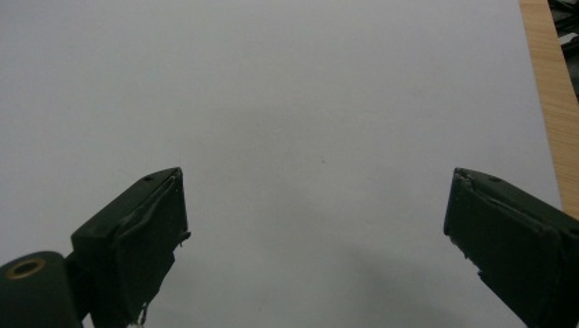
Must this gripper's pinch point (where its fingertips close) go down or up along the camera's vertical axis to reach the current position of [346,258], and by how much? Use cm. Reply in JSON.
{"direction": "down", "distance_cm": 3.5}

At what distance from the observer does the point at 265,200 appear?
0.144m

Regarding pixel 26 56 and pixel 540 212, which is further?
pixel 26 56

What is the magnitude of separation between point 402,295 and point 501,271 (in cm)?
5.8

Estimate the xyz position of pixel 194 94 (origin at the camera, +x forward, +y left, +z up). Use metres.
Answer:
(0.179, 0.057, 0.041)

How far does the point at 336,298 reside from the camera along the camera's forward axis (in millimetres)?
122

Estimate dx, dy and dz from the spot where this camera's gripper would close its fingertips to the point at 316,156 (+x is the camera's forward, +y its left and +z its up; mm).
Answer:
(45, -6, 10)

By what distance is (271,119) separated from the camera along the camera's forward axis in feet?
0.559

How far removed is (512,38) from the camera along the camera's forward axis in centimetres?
21.6

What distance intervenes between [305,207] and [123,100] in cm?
12.6

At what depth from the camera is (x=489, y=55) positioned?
0.206 m

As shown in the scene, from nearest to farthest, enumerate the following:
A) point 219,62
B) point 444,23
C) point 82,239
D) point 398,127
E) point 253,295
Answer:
point 82,239, point 253,295, point 398,127, point 219,62, point 444,23

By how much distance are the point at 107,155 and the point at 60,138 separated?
30 mm

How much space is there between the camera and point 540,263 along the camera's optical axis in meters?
0.062

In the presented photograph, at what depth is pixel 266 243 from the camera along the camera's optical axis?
0.436 ft

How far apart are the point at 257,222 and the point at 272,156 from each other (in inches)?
1.45

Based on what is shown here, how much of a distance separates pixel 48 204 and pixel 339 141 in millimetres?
148

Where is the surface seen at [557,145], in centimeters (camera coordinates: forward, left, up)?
(18.0, -16.5, 1.1)

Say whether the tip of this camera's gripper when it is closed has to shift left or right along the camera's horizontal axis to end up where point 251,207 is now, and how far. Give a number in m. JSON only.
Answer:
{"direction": "left", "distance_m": 0.027}

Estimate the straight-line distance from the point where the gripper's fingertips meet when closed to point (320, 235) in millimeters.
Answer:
35

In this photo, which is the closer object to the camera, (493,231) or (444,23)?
(493,231)

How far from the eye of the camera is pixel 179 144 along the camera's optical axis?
16.0cm

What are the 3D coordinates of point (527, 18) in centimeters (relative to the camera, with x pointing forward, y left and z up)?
(25.4, -20.5, 12.5)

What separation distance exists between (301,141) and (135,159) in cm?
8.8

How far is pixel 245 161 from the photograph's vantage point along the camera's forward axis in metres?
0.155

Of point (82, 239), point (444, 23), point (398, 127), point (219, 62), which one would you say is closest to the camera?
point (82, 239)

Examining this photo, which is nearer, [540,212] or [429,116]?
[540,212]
